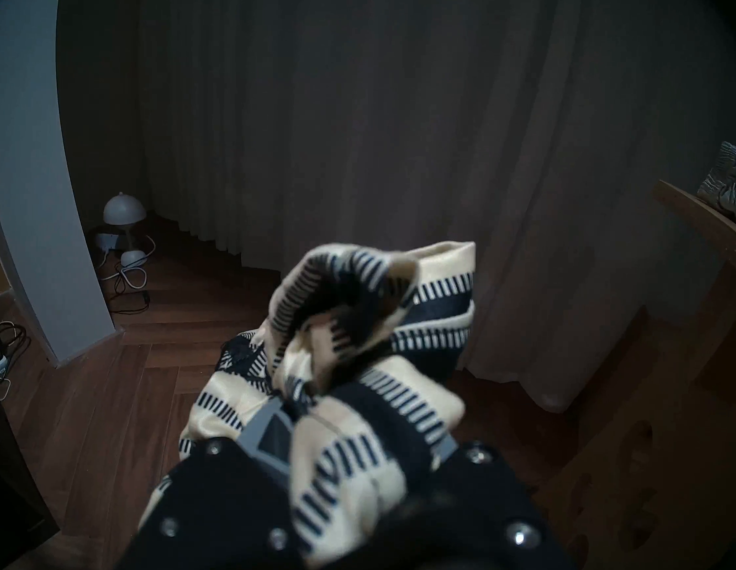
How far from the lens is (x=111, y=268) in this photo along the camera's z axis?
1.240 metres

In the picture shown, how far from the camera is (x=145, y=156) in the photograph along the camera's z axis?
1.572 meters

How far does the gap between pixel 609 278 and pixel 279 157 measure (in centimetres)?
111.9

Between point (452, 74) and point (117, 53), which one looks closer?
point (452, 74)

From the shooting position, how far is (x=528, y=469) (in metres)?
0.800

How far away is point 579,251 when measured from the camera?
837 millimetres

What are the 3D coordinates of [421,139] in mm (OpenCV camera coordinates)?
(154, -414, 904)

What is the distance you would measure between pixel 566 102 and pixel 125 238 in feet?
5.635

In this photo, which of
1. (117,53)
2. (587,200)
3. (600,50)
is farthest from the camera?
(117,53)

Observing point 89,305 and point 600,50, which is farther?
point 89,305

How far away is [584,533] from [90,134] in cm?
211.8

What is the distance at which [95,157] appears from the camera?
1.355 meters

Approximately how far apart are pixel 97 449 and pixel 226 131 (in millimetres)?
1174

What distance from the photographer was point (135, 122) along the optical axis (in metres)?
1.465

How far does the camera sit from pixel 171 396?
0.802 m

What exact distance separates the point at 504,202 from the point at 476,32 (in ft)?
1.430

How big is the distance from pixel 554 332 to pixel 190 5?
1.790 m

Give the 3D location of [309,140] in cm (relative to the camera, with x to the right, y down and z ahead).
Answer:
(-19.1, -48.4, 104.5)

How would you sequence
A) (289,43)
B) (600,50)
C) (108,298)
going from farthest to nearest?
(108,298)
(289,43)
(600,50)

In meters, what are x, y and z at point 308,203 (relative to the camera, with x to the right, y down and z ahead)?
(-0.213, -0.296, 1.154)

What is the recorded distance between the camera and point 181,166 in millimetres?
1433

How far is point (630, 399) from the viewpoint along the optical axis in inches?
12.85

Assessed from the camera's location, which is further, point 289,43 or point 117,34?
point 117,34
